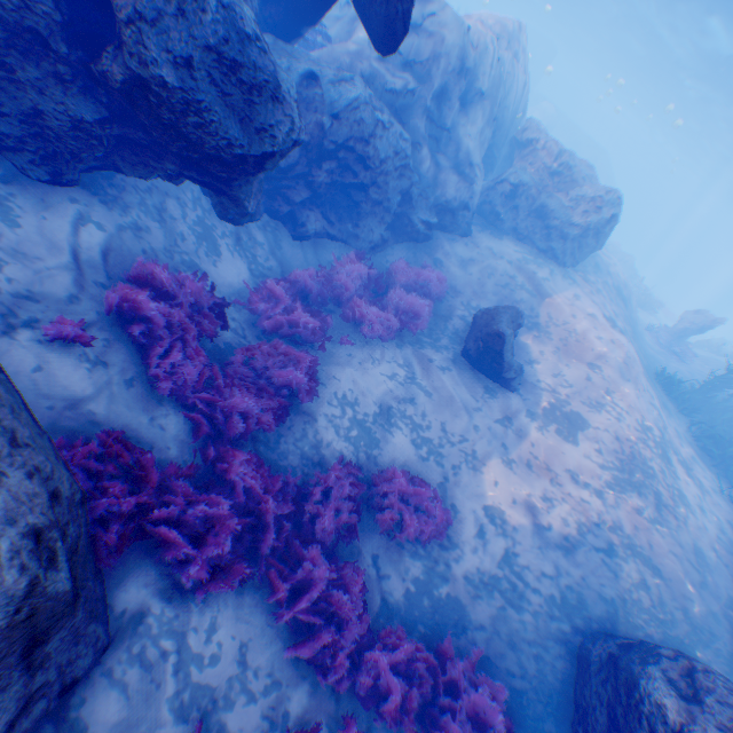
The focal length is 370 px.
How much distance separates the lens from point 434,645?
560 centimetres

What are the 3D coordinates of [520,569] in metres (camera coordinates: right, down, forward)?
(2.79, 3.68, 6.63)

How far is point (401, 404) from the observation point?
26.6ft

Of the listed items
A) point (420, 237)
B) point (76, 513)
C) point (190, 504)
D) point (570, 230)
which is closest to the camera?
point (76, 513)

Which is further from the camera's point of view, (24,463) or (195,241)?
(195,241)

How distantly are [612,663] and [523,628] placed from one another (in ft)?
3.98

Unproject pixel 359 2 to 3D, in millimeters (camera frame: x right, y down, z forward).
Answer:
(-123, -6000, 6047)

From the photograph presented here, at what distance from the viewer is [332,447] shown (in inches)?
274

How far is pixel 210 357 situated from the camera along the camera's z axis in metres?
6.25

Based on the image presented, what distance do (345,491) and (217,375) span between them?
282cm

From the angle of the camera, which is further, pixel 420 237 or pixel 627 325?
pixel 627 325

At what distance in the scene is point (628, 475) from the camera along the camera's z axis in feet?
27.4

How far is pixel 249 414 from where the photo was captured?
18.9ft

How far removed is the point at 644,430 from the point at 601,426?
1457 mm

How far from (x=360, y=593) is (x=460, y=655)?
185 cm

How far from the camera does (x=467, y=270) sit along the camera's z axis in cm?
1165

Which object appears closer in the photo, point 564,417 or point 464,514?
point 464,514

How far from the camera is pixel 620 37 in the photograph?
33438mm

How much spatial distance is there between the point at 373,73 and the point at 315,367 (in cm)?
826

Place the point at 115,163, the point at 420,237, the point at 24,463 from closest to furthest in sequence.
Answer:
the point at 24,463, the point at 115,163, the point at 420,237

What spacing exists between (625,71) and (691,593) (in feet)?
177

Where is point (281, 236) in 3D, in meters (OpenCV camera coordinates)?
(-2.23, -3.39, 9.57)

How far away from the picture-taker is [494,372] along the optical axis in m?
9.03
